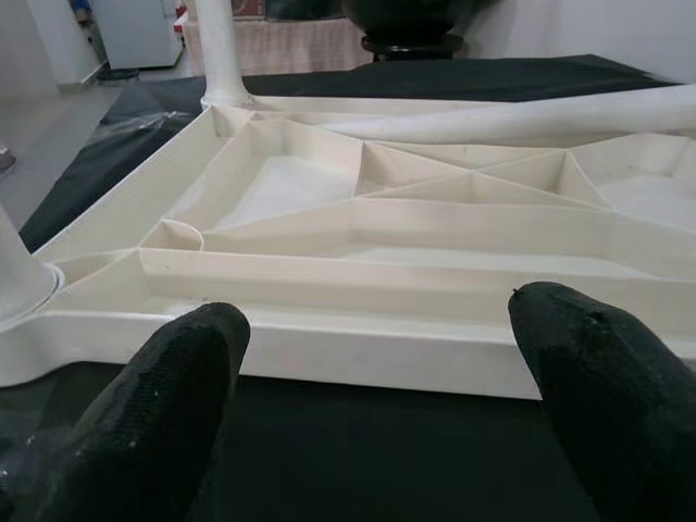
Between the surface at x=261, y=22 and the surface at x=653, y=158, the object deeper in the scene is the surface at x=261, y=22.
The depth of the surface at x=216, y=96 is 44.8 cm.
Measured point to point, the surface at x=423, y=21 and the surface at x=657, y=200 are 81.1 cm apart.
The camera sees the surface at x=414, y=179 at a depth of 33.3 cm.
